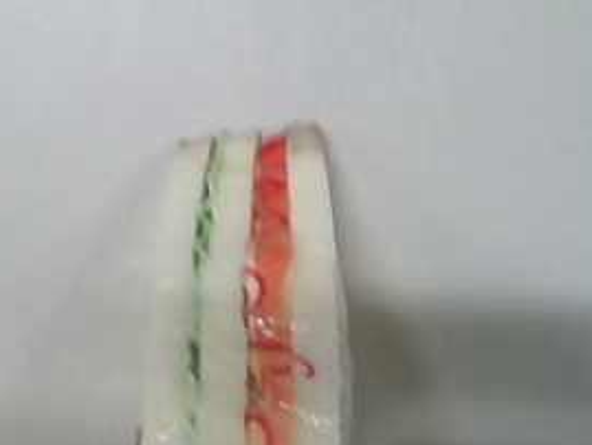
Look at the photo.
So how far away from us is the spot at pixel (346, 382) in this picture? Roughly 224 mm from the viewpoint.
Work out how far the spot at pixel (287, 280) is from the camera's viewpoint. Estimated at 214 mm.
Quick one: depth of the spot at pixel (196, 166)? Roughly 261 mm from the viewpoint.
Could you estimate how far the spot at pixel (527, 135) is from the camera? The camera is 277 mm from the spot at pixel (527, 135).
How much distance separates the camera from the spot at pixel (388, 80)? Around 276 mm.
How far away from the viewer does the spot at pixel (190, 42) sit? I'd say 275 mm.
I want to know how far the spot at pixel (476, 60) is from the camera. Approximately 275 mm.
